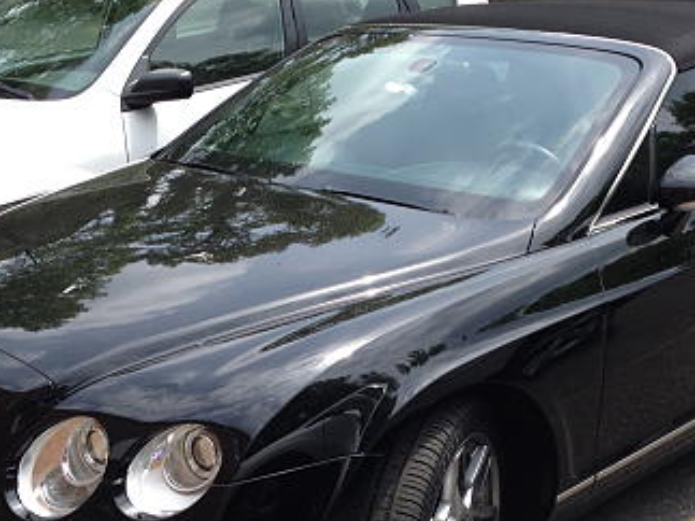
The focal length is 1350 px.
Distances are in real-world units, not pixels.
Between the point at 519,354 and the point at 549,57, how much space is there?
1.28 meters

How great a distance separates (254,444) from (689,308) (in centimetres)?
167

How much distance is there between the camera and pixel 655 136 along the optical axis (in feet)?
13.1

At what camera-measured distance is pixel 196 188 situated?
418 cm

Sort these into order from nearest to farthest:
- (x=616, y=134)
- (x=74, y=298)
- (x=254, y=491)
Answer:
(x=254, y=491) < (x=74, y=298) < (x=616, y=134)

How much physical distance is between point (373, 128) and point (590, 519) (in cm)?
144

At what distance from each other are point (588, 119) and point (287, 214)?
94 centimetres

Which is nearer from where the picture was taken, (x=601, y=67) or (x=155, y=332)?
(x=155, y=332)

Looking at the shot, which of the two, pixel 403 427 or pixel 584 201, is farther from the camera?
pixel 584 201

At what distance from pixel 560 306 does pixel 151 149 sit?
9.55 feet

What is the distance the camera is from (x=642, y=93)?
4.04 metres

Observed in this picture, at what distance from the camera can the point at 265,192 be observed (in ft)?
13.3

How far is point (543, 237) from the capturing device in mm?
3652

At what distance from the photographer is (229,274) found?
3.44 m

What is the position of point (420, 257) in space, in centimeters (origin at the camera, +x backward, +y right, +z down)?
(-353, 19, -1)

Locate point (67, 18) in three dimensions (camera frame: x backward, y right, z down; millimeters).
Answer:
(-6466, -1318, -1139)

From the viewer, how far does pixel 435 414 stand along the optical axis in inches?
125

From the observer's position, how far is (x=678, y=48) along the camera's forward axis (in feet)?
13.9

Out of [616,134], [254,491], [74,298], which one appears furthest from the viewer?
[616,134]

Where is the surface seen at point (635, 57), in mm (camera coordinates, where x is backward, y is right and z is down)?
(-4173, 891, -627)

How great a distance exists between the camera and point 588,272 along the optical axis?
143 inches

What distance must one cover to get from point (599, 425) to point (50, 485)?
5.07 feet

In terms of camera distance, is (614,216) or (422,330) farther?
(614,216)
